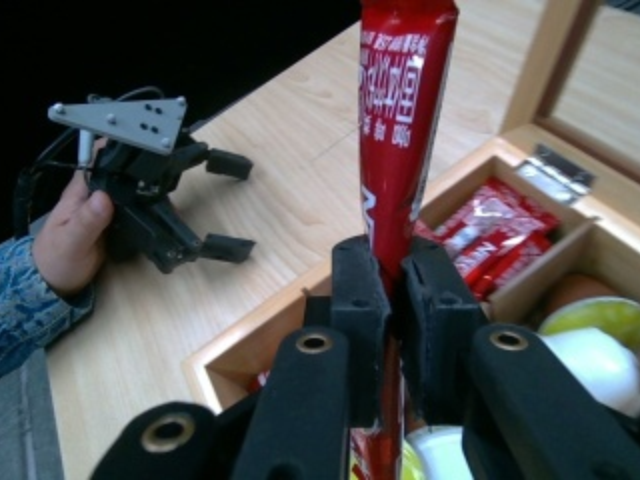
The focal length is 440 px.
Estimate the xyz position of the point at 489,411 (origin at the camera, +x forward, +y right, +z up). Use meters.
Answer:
(0.066, 0.027, -0.027)

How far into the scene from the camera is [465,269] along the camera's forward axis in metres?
0.235

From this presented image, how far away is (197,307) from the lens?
1.176 ft

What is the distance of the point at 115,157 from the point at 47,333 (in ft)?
0.530

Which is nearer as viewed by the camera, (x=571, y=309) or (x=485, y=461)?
(x=485, y=461)

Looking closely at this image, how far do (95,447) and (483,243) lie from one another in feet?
0.994

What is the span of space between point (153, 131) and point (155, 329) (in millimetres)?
159

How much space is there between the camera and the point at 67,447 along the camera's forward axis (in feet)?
1.075

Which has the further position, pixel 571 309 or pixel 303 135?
pixel 303 135

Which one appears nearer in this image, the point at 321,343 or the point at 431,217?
the point at 321,343

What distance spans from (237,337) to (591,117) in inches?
12.29

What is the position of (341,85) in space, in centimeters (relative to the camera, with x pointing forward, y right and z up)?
(45.8, 2.3, 16.4)

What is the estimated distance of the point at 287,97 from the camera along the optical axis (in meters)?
0.479

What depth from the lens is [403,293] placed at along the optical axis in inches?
3.56

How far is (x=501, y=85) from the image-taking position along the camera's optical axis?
0.381 meters

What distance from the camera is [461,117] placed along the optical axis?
375 millimetres

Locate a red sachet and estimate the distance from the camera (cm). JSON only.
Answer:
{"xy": [405, 121], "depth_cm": 7.7}

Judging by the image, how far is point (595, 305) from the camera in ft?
0.657
